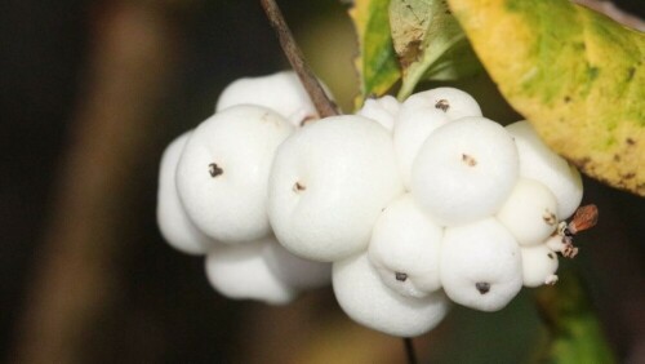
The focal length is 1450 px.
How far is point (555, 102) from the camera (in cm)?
11.2
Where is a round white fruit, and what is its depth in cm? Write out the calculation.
Pixel: (332, 186)
Edge pixels: (296, 253), (368, 119)
Size in pixels = √((368 − 296)² + (253 − 119)²) = 152 px
Actual size ≈ 1.3 cm
Depth = focal length × actual size ÷ size in pixels = 1450 × 1.3 ÷ 152 = 12.4 cm
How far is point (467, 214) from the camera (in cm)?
11.6
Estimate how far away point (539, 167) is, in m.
0.119
